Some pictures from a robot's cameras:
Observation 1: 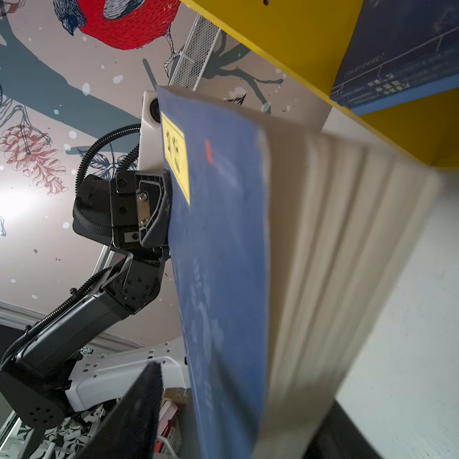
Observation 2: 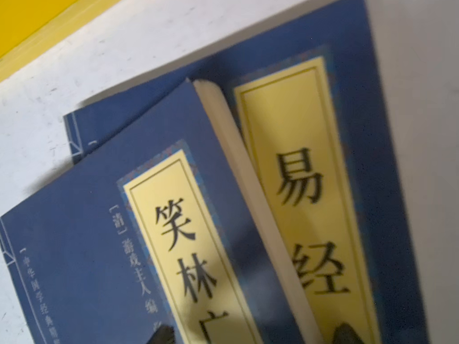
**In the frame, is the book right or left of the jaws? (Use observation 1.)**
right

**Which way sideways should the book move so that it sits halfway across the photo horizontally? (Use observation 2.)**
right

